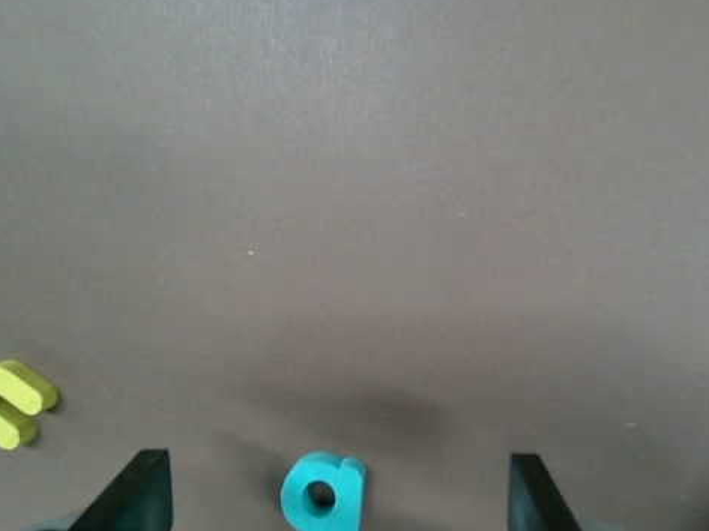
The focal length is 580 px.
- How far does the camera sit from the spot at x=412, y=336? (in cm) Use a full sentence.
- From where the picture was taken, the spot at x=412, y=336 is about 17.8 cm away.
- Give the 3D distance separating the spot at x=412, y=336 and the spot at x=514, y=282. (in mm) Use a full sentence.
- Measured point to point, the spot at x=412, y=336 and the spot at x=514, y=282 are 35 mm apart.
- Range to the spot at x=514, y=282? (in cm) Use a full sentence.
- From the viewpoint of this photo, the spot at x=514, y=282 is 17.3 cm away.
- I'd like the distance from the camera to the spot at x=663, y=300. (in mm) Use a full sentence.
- The depth of the spot at x=663, y=300 is 168 mm.
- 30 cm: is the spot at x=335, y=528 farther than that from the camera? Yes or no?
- no
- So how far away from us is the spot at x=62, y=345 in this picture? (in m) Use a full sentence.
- The camera is separated from the spot at x=62, y=345 by 0.194 m.
